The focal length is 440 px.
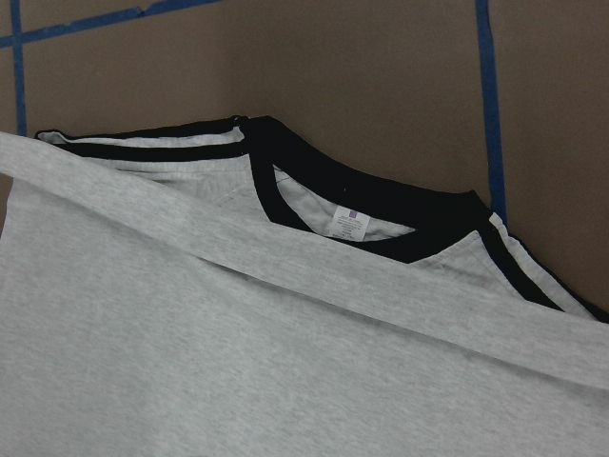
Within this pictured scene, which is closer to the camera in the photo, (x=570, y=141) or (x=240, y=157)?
(x=570, y=141)

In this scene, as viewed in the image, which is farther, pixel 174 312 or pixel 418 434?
pixel 174 312

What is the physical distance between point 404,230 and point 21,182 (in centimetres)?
32.9

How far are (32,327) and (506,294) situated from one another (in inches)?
15.05

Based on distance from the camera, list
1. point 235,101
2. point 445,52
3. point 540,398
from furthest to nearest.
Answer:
point 235,101 → point 445,52 → point 540,398

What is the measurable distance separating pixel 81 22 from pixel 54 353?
28.2 centimetres

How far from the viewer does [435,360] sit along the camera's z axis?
12.06 inches

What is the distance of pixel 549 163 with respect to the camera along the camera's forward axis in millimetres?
296

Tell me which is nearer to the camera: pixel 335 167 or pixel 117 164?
pixel 335 167

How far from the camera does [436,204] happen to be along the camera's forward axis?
0.310 meters

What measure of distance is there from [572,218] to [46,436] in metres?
0.446

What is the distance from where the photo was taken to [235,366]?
33.9 centimetres

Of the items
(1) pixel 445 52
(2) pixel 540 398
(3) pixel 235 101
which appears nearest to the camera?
(2) pixel 540 398

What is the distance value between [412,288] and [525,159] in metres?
0.117

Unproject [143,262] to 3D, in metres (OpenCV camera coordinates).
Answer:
(-0.131, 0.028, 0.354)

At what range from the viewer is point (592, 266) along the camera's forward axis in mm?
290

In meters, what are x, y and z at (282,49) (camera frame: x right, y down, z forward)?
(-0.018, -0.137, 0.338)

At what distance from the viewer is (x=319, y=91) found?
13.04 inches

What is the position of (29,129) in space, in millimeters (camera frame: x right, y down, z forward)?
(-241, -85, 382)

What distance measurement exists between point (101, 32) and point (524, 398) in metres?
0.427

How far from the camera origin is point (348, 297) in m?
0.317

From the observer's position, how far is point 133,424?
1.167ft

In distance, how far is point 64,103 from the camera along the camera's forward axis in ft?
1.230
